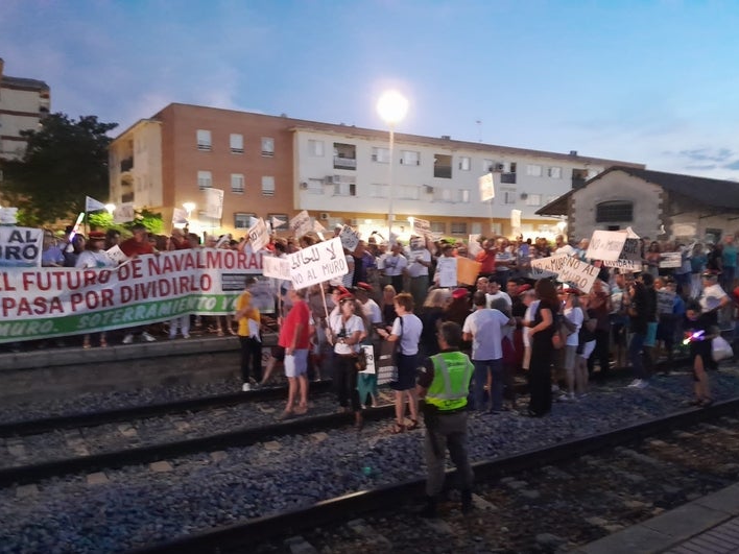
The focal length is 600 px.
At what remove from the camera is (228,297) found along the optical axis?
1224 cm

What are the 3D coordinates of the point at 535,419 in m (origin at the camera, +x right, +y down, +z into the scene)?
(2.47, 2.12, 8.94)

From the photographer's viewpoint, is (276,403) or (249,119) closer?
(276,403)

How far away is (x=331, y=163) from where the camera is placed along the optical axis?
4573 cm

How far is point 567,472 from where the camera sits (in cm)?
717

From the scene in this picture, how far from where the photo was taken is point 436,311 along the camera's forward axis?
9276mm

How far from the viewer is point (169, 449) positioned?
755 centimetres

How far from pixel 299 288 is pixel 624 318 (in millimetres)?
7115

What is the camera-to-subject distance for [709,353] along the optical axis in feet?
31.8

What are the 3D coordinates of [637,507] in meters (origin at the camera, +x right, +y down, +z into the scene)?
(2.76, 2.38, 6.20)

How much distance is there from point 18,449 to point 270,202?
3802cm

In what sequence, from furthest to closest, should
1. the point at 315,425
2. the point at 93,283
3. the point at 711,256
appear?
the point at 711,256, the point at 93,283, the point at 315,425

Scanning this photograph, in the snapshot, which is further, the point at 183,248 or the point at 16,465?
the point at 183,248

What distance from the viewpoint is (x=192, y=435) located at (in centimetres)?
839

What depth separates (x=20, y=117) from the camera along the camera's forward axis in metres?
62.4

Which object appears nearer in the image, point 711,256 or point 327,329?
point 327,329

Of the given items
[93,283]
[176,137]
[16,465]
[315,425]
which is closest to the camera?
[16,465]

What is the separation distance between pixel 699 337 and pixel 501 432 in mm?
3987

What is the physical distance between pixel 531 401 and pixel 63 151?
155 ft

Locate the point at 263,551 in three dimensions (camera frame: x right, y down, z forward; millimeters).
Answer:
(-916, 2374, 5240)

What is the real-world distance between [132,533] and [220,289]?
23.5ft

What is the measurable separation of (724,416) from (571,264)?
11.6 ft

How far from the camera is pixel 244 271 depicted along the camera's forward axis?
12404 millimetres
